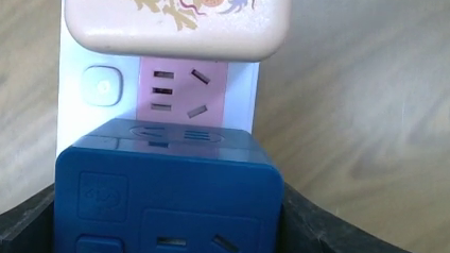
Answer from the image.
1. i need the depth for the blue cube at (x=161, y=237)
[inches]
Depth: 4.2 inches.
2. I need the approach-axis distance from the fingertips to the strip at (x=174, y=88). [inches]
1.2 inches ahead.
